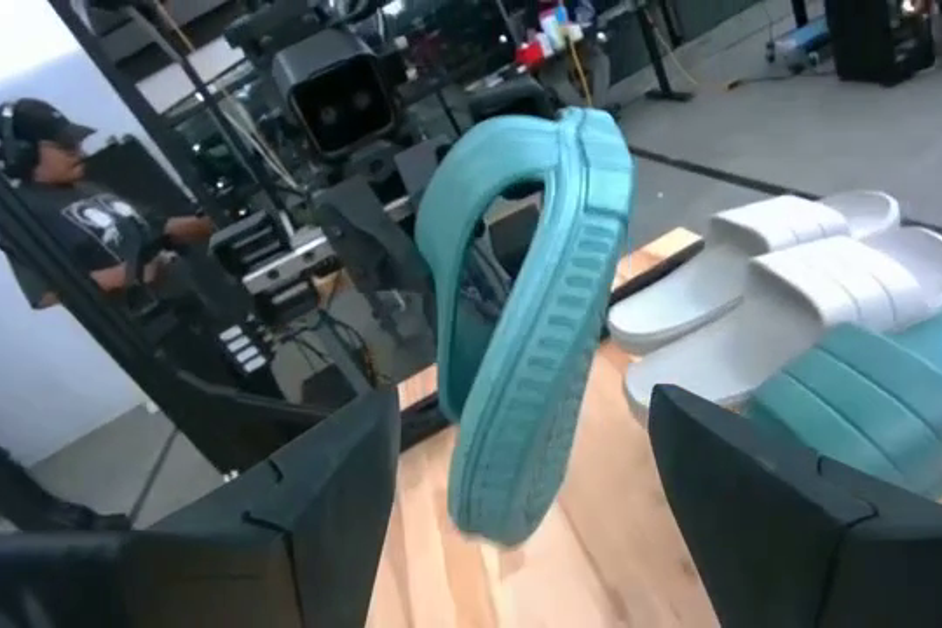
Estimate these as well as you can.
Would the white slide at (878,281) need a longer hook than the teal slide at (517,354) to pull it in to the camera?
yes

If the image is cropped to the columns between its right edge and the teal slide at (517,354)'s center, is the white slide at (878,281)'s center inside the crop?
yes

For a person facing the camera, which one is on their right, the white slide at (878,281) or the teal slide at (517,354)?
the teal slide

With fake shallow focus locked on the nearest part of the scene, which of the teal slide at (517,354) or the white slide at (878,281) would look softer?
the white slide

